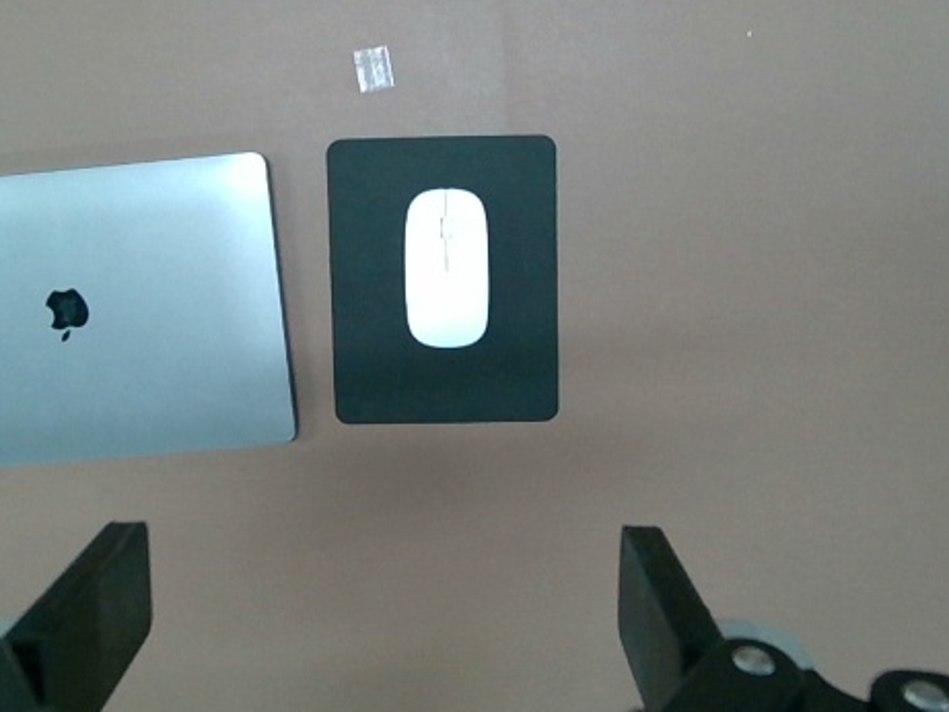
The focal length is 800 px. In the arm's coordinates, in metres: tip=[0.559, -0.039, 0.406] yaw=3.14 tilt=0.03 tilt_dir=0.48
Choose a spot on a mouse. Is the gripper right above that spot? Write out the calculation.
Mouse: at (445, 235)
Where the gripper would land: (439, 272)
Error right in the picture ≈ 0.005 m
Error up in the picture ≈ 0.026 m
Picture right, in the arm's axes = (cos(yaw), sin(yaw)) = (cos(3.14), sin(3.14)) = (-1.000, 0.002)
Picture up, in the arm's axes = (-sin(yaw), cos(yaw)) = (-0.002, -1.000)
Move = error right · picture right + error up · picture up = 0.005 · (-1.000, 0.002) + 0.026 · (-0.002, -1.000) = (-0.005, -0.026) m
New position = tip + move = (0.559, -0.039) + (-0.005, -0.026) = (0.554, -0.065) m
Distance to move = √((-0.005)² + (-0.026)²) = 0.026 m
Lined up (within 0.02 m)? 0.026 ≥ 0.02, so no
